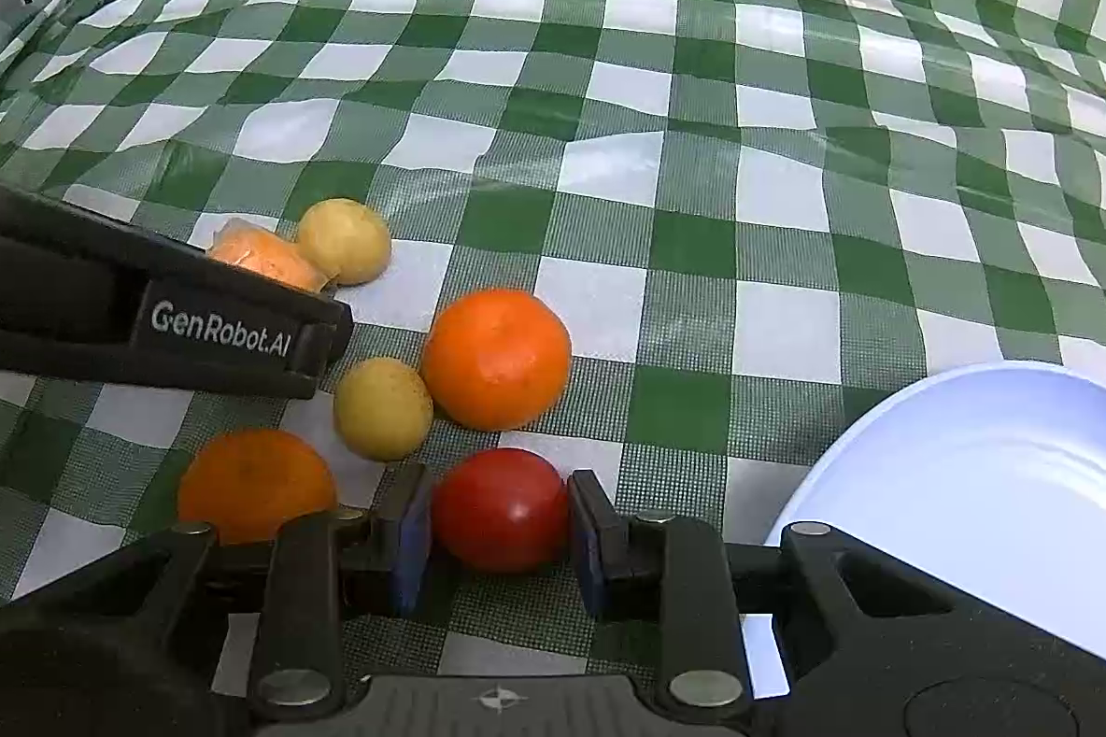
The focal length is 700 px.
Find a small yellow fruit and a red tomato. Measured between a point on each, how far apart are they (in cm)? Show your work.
Small yellow fruit: at (385, 409), depth ≈ 17.0 cm
Red tomato: at (504, 505), depth ≈ 12.9 cm
Offset in the image plane ≈ 3.2 cm
Depth offset = 17.0 - 12.9 = 4.1 cm
Straight-line distance = sqrt(offset in the image plane^2 + depth offset^2) = sqrt(3.2^2 + 4.1^2) = 5.2 cm
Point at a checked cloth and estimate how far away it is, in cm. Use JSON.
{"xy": [821, 42], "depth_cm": 27.9}
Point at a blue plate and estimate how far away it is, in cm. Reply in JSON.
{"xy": [1028, 485], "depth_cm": 15.5}
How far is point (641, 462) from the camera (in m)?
0.176
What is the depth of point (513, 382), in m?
0.169
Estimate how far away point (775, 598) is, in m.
0.087
